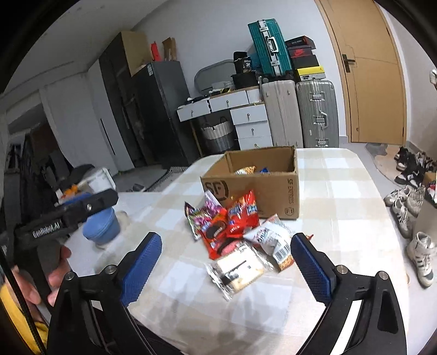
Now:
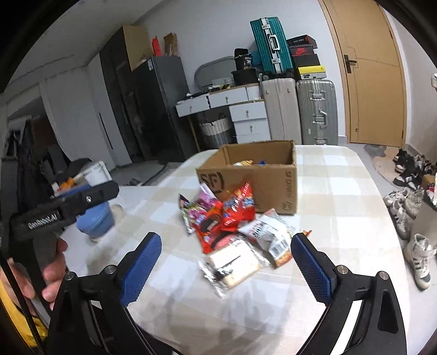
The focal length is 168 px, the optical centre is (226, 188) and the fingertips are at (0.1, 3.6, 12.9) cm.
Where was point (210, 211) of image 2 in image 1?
[215, 218]
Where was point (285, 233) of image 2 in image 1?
[288, 238]
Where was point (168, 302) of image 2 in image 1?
[174, 305]
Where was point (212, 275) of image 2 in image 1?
[218, 279]
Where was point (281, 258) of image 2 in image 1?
[284, 262]
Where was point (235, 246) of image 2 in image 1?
[241, 252]
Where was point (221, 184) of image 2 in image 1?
[225, 191]
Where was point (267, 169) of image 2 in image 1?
[269, 177]
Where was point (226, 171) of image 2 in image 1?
[230, 180]
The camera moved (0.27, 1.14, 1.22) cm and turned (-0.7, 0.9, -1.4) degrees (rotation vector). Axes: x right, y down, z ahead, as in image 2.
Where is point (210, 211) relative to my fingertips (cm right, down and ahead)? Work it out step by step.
In image 1: (215, 218)
Lens distortion: small
With the camera's turn undone = (215, 218) rotated by (0.7, -0.9, 1.4) degrees = (212, 216)
Disparity in y = 216 - 211 = 5 px, too small to triangulate
Depth by eye ≈ 36.4 cm
Right of the camera = (x - centre x) × depth / focal length = (210 - 226) × 36.4 / 168 = -3.5 cm
Down from the camera = (y - centre y) × depth / focal length = (211 - 188) × 36.4 / 168 = 5.0 cm
From the fingertips = (right, down, depth) - fingertips = (-3.5, 5.0, 36.4) - (0.1, 3.6, 12.9) = (-3.6, 1.4, 23.5) cm
Between the fingers? no
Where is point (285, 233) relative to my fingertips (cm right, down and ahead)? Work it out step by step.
In image 1: (288, 238)
Lens distortion: small
With the camera's turn undone = (288, 238) rotated by (0.7, -0.9, 1.4) degrees = (284, 237)
Disparity in y = 237 - 233 = 4 px, too small to triangulate
Depth by eye ≈ 25.2 cm
Right of the camera ≈ 9.6 cm
Down from the camera ≈ 7.1 cm
From the fingertips = (right, down, depth) - fingertips = (9.6, 7.1, 25.2) - (0.1, 3.6, 12.9) = (9.5, 3.5, 12.3) cm
Between the fingers? no
